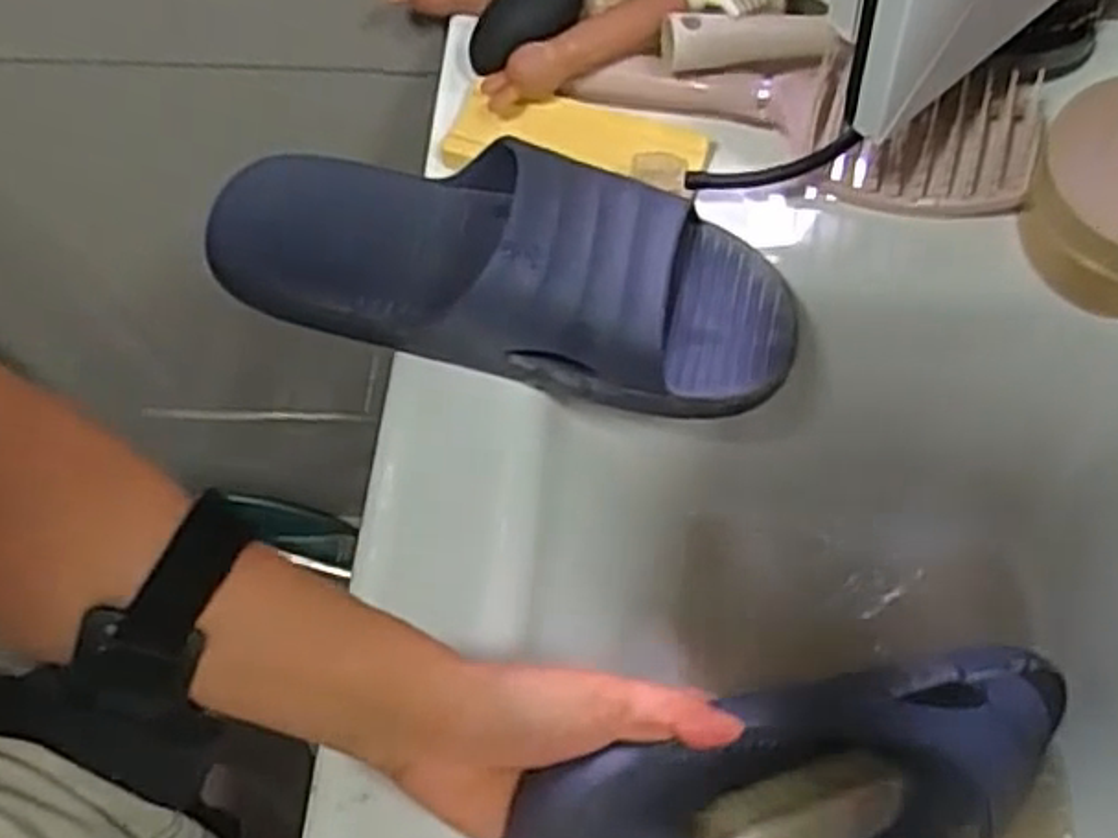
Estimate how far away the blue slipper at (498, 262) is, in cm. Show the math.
Opposite edges: (214, 198), (797, 351)
True size across the view ≈ 28.0 cm
Size in the image = √((797 − 214)² + (351 − 198)²) = 603 px
Focal length ≈ 1030 px
Depth = focal length × true size / size in the image = 1030 × 28.0 / 603 = 47.8 cm
